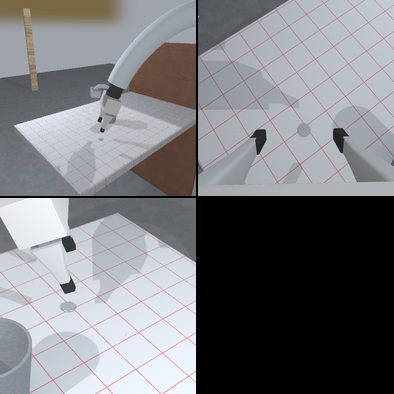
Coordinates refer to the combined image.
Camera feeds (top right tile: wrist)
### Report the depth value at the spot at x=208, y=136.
Roughly 17.8 cm.

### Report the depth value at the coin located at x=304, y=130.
Roughly 17.0 cm.

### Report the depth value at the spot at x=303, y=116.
Roughly 17.5 cm.

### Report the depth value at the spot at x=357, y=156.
Roughly 6.9 cm.

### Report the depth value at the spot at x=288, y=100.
Roughly 18.0 cm.

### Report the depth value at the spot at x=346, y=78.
Roughly 18.0 cm.

